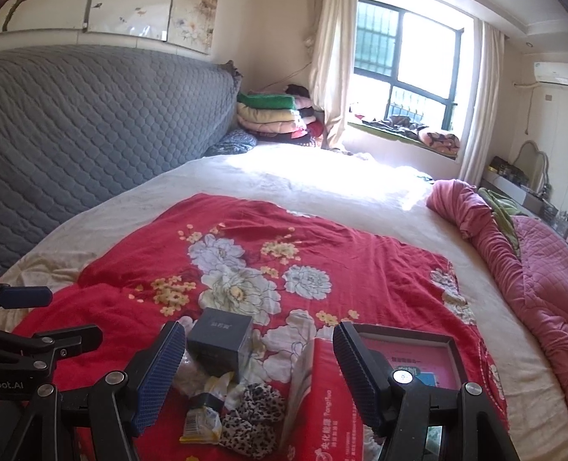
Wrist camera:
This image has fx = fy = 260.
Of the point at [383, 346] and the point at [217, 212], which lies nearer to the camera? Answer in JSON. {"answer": "point at [383, 346]"}
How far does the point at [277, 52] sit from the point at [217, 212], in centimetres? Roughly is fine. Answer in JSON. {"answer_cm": 259}
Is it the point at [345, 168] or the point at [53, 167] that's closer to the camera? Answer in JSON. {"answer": "point at [53, 167]"}
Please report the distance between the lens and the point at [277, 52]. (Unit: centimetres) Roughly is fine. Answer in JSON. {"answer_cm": 243}
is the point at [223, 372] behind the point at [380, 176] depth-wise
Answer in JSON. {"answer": false}
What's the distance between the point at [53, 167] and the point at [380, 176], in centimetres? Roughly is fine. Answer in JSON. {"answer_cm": 160}
